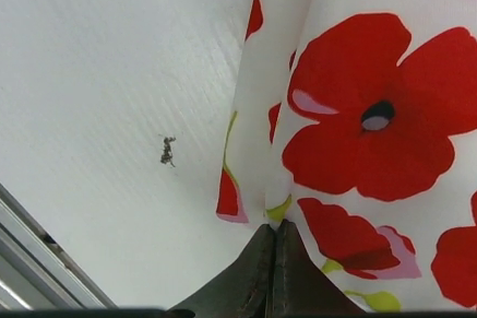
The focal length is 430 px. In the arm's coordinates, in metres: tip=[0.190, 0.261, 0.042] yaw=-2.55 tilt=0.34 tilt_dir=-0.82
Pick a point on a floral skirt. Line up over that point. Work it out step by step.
Floral skirt: pixel (436, 114)
Spot straight below the gripper: (280, 215)
Offset right in the image: about 0.050 m
Offset up in the image: about 0.040 m
Image right, in the arm's axes = (cos(yaw), sin(yaw)) = (cos(-2.55), sin(-2.55)) = (-0.830, -0.558)
Image up, in the arm's axes = (-sin(yaw), cos(yaw)) = (0.558, -0.830)
Move = offset right * image right + offset up * image up = 0.050 * (-0.830, -0.558) + 0.040 * (0.558, -0.830) = (-0.019, -0.061) m
Goal = tip + move = (0.190, 0.261) + (-0.019, -0.061) = (0.171, 0.200) m
Length of the move = sqrt((-0.019)^2 + (-0.061)^2) = 0.064 m
Lined up before moving (within 0.02 m)? 0.064 >= 0.02, so no
